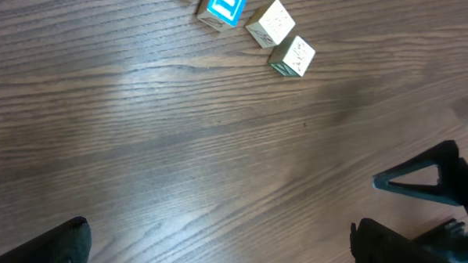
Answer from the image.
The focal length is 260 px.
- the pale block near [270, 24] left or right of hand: right
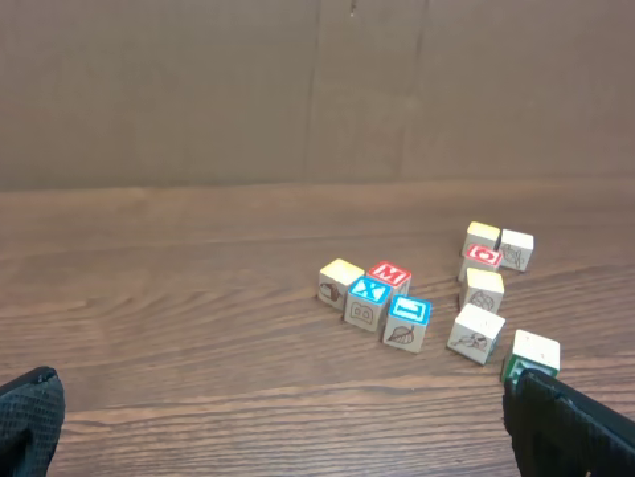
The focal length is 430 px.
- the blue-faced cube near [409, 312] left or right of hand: right
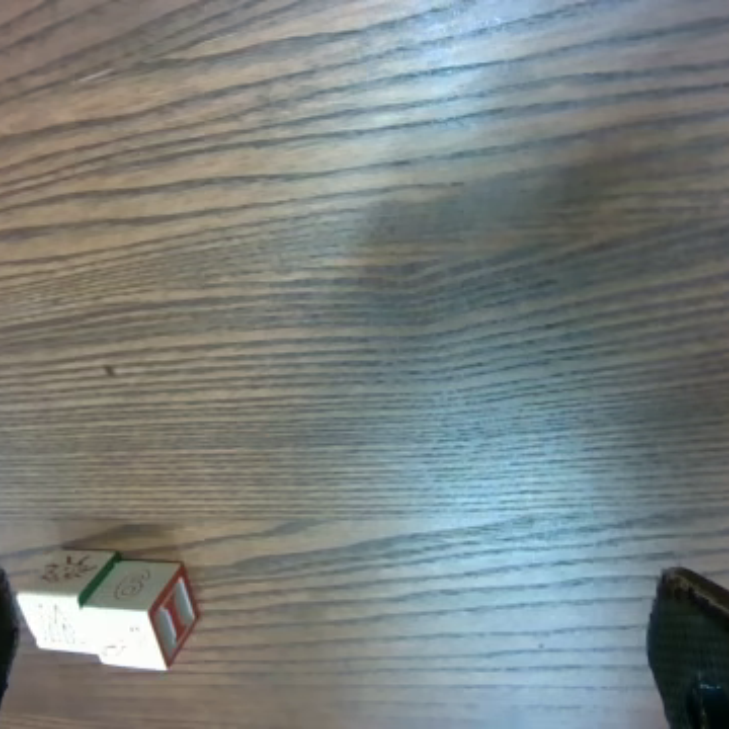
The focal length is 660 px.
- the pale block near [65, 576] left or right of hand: left
